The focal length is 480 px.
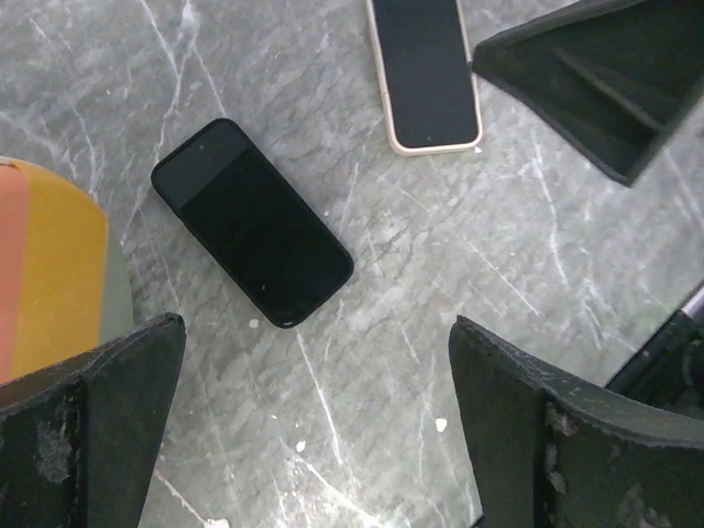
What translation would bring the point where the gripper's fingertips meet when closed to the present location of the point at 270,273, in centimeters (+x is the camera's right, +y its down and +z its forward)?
(-4.7, -1.2, 19.0)

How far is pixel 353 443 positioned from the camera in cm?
34.8

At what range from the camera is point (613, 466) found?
0.203ft

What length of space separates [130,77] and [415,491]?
1.220 feet

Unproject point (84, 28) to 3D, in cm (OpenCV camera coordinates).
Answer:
(-19.7, -17.3, 33.9)

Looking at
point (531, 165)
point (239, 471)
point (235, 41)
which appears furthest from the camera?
point (531, 165)

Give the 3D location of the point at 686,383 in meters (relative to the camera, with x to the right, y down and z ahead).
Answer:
(0.270, 0.096, 0.389)

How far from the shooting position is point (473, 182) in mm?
384

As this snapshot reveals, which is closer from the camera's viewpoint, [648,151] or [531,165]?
[648,151]

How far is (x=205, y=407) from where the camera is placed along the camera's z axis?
33.1 cm

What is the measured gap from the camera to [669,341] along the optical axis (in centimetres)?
39.7

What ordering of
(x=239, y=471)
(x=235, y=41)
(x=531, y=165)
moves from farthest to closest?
(x=531, y=165) → (x=235, y=41) → (x=239, y=471)

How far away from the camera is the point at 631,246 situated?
0.405m

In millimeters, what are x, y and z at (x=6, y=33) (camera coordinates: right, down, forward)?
(-249, -165, 329)

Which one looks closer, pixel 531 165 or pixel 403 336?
pixel 403 336

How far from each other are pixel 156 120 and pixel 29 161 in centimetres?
9.2

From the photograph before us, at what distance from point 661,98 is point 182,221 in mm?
290

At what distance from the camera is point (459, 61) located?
379 millimetres

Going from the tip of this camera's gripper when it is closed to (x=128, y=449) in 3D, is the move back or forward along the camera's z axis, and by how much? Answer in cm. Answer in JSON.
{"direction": "back", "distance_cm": 4.2}

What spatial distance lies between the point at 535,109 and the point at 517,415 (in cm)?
13.5

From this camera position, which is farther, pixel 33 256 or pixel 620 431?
pixel 33 256

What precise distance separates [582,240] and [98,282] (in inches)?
14.10

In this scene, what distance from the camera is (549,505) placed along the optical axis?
81 millimetres

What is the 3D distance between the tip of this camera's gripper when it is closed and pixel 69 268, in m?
0.120

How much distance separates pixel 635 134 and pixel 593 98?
20mm

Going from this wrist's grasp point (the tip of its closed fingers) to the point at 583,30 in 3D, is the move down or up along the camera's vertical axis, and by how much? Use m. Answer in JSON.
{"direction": "up", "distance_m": 0.097}

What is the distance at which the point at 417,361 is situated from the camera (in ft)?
1.189
